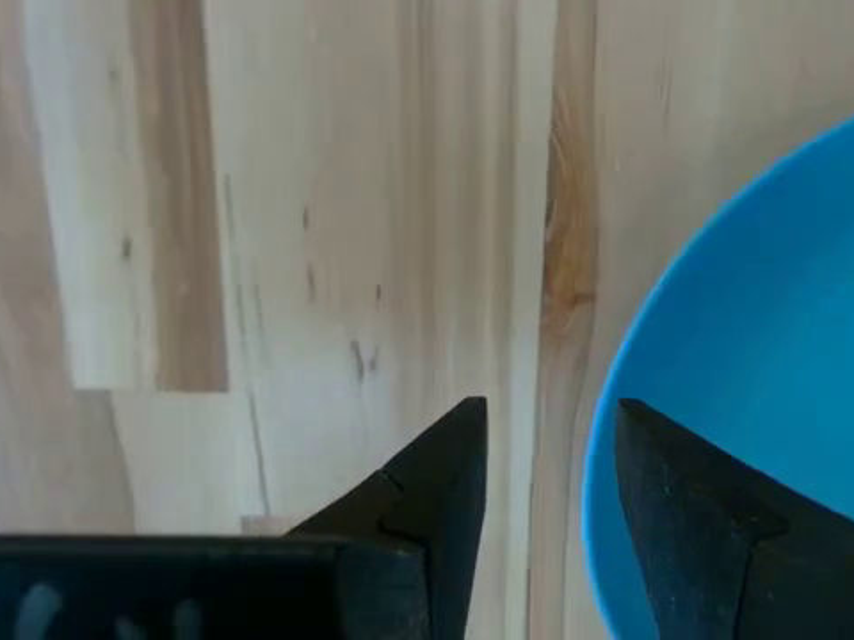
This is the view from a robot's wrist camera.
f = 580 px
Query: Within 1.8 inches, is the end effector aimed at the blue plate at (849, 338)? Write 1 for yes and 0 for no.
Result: 0
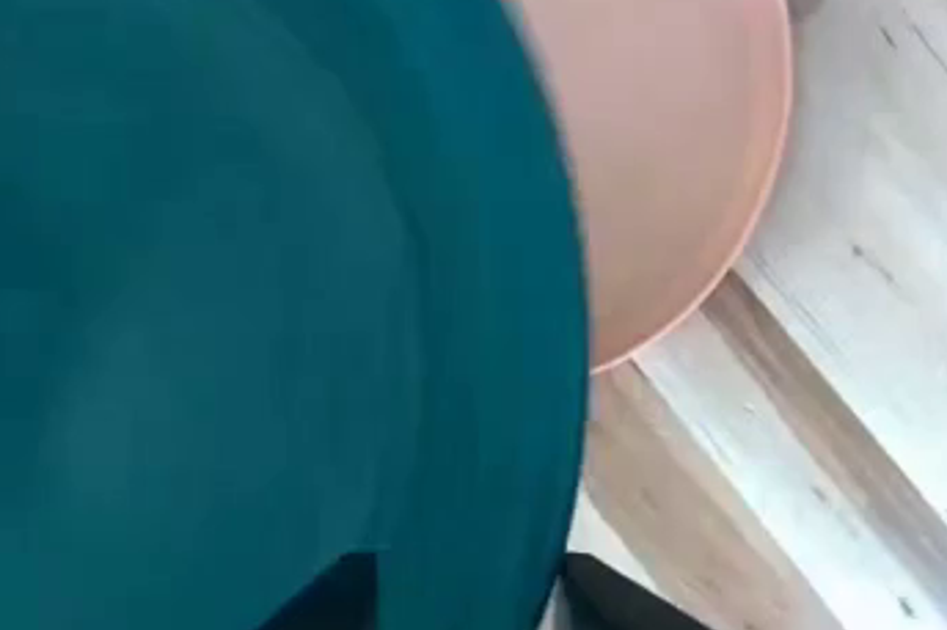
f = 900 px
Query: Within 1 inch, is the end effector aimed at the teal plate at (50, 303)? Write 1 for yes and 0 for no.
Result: 0
